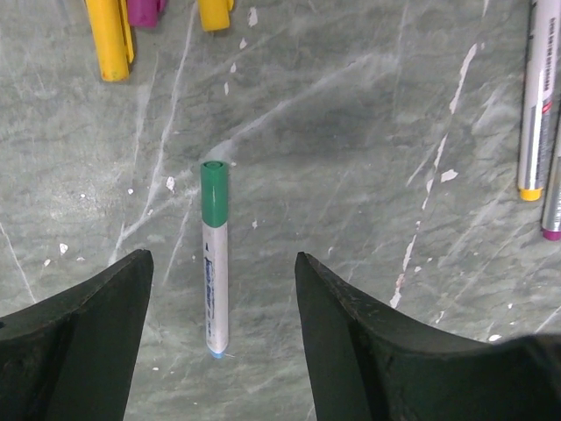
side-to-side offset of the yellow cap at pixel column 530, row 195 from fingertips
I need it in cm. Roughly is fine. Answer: 16 cm to the right
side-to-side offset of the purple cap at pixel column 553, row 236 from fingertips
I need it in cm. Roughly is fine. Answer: 19 cm to the right
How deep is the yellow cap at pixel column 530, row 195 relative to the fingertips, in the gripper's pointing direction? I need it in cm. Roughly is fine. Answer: about 5 cm
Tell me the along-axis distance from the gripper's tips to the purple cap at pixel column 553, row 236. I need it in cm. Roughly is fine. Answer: about 5 cm
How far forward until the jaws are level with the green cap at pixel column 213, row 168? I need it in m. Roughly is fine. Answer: about 0.05 m
